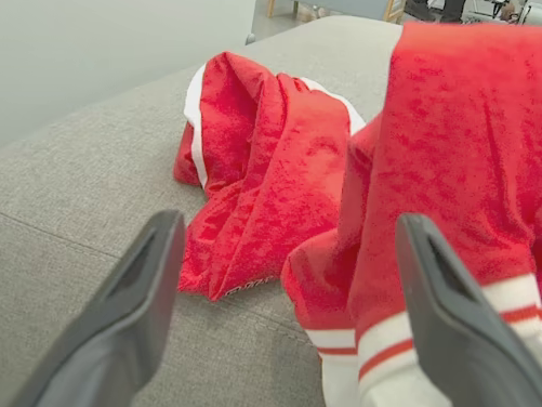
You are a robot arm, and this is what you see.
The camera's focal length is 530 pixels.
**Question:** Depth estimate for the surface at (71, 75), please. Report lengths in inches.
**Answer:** Maybe 33.0 in.

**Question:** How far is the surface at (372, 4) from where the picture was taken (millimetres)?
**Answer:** 2557 mm, roughly.

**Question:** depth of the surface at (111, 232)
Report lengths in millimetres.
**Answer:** Roughly 363 mm.

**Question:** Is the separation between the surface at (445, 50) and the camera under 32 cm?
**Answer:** Yes.

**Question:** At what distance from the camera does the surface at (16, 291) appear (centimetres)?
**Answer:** Depth: 36.4 cm.

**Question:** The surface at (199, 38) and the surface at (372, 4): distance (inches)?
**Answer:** Roughly 64.6 in.

